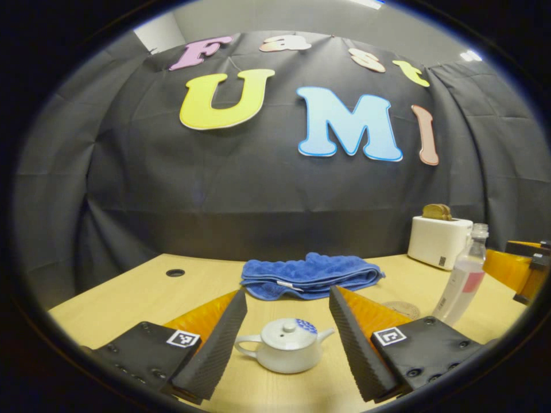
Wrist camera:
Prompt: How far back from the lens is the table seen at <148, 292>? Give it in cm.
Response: Approximately 30.2 cm.

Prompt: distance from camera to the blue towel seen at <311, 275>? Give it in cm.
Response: Approximately 40.2 cm.

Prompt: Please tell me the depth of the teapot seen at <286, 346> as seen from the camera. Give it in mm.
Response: Approximately 129 mm.

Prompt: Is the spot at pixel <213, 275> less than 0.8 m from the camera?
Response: Yes.

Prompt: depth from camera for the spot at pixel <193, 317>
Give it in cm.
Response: Approximately 8.7 cm.

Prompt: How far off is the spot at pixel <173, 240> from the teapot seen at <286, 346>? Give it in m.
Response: Approximately 0.580 m.

